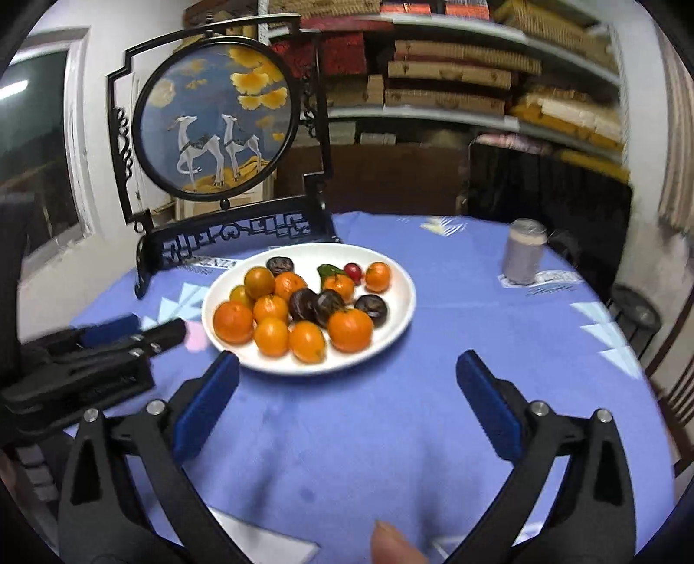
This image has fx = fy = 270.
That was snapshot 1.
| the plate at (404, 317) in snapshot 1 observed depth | 0.27 m. |
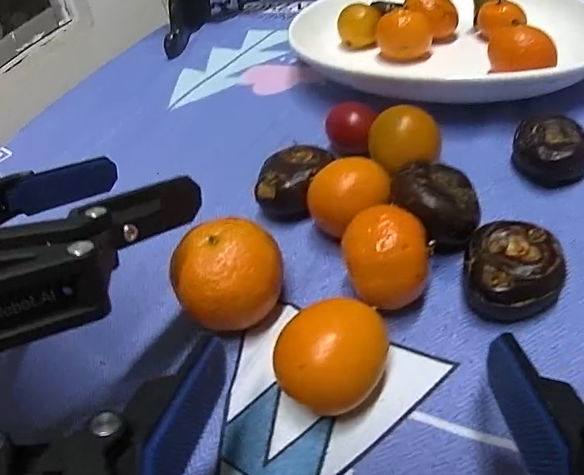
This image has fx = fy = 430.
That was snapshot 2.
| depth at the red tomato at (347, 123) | 0.22 m. |
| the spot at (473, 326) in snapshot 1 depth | 0.29 m. |
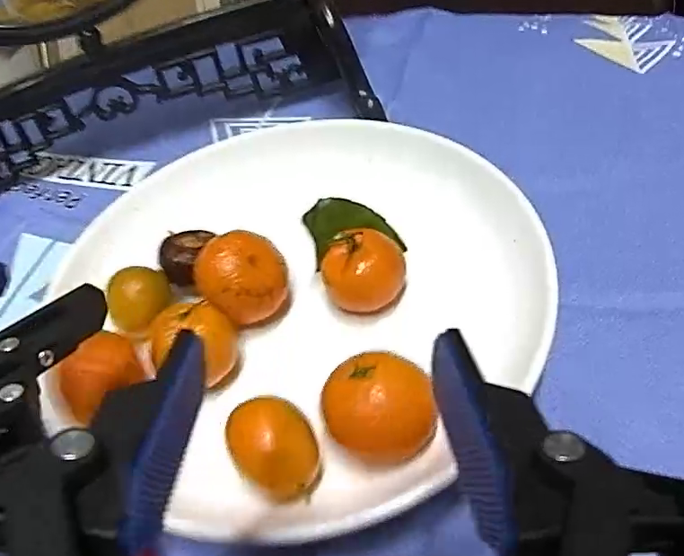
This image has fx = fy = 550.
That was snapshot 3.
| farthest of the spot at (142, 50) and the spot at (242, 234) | The spot at (142, 50). |
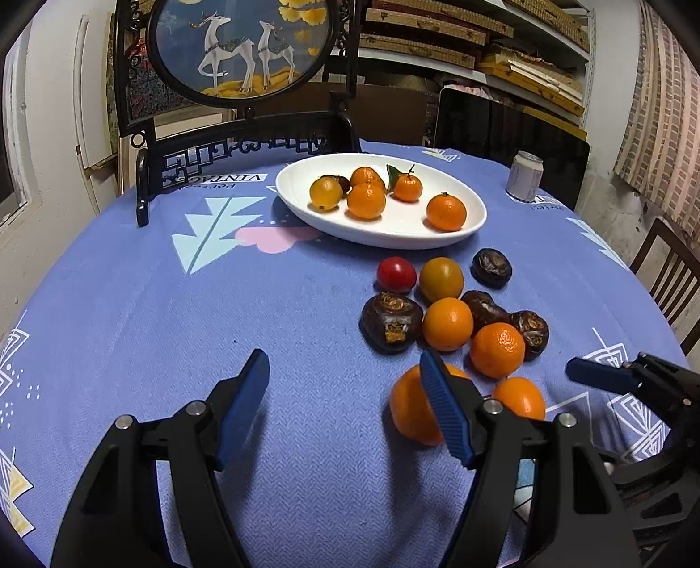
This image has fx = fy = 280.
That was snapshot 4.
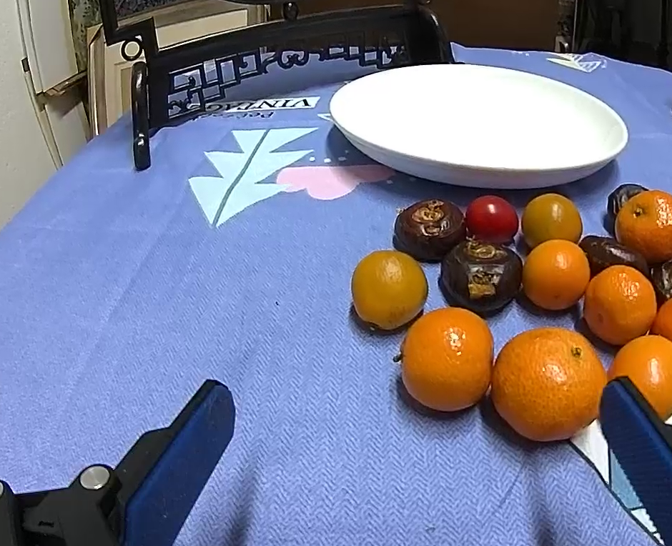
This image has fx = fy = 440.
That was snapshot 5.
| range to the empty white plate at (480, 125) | 0.37 m. |
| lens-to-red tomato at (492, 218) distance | 0.24 m. |
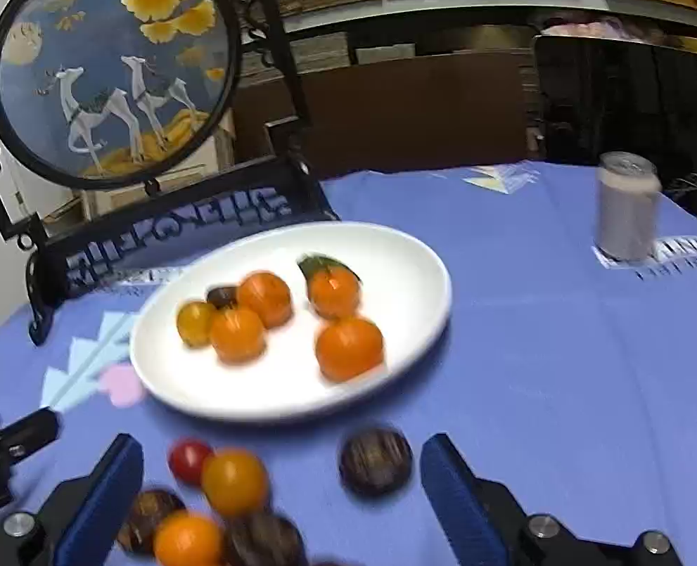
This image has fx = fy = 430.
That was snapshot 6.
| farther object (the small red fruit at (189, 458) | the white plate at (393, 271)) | The white plate. |
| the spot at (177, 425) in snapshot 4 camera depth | 0.06 m. |
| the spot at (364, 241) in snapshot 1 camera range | 0.51 m. |
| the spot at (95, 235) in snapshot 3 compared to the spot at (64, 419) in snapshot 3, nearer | The spot at (64, 419) in snapshot 3. |
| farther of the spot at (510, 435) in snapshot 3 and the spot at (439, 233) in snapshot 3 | The spot at (439, 233) in snapshot 3. |
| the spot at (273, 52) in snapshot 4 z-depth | 0.30 m. |
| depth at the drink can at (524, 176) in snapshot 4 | 0.41 m. |
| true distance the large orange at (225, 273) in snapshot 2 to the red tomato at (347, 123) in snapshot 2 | 0.11 m. |
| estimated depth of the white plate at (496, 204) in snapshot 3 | 0.27 m. |
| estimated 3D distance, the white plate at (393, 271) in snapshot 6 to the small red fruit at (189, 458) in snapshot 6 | 0.23 m. |
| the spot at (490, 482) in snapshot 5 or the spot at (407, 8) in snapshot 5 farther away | The spot at (407, 8) in snapshot 5. |
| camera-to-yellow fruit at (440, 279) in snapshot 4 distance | 0.20 m. |
